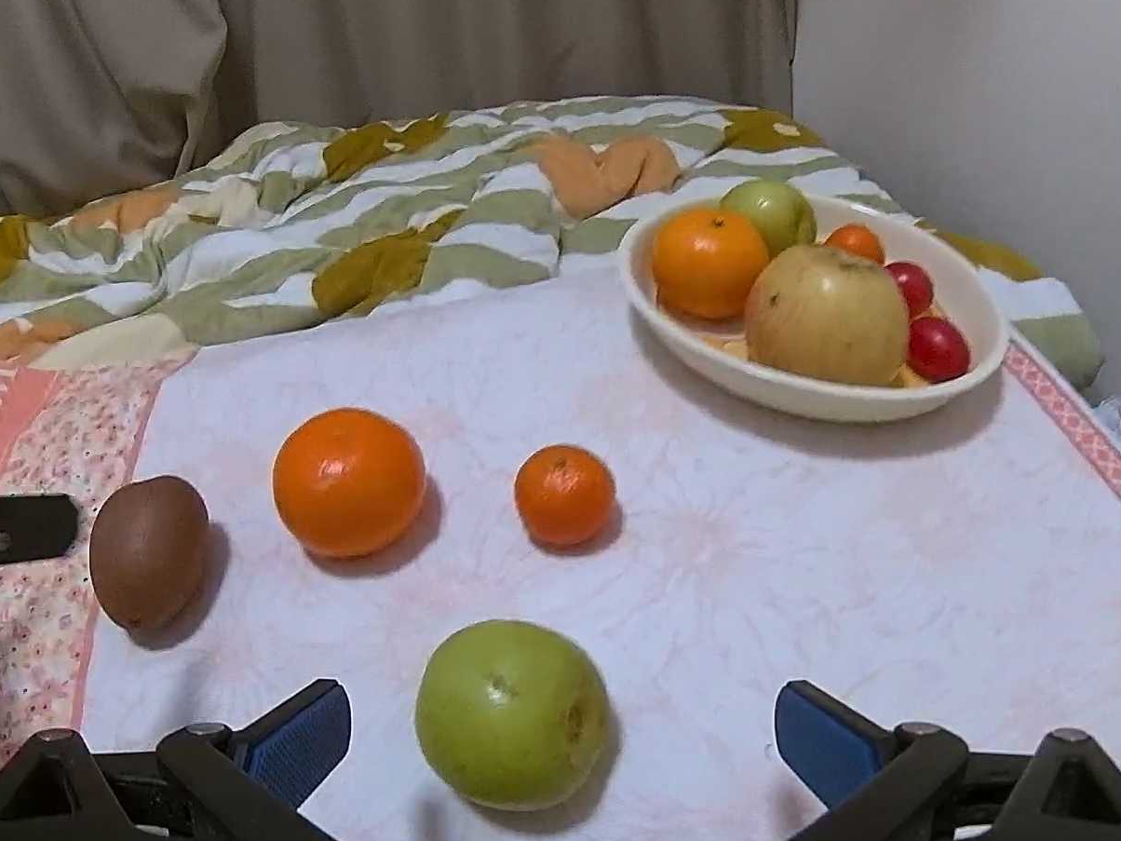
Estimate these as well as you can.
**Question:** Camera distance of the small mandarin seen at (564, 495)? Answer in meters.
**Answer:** 0.238 m

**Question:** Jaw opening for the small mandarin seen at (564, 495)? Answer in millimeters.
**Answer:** 35 mm

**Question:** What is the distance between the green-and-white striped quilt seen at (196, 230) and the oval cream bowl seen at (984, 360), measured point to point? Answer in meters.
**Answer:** 0.936 m

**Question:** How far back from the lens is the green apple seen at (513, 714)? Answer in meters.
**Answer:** 0.166 m

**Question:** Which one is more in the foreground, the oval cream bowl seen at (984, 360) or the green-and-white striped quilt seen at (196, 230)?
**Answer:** the oval cream bowl

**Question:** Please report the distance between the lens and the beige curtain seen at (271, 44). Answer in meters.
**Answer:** 1.026 m

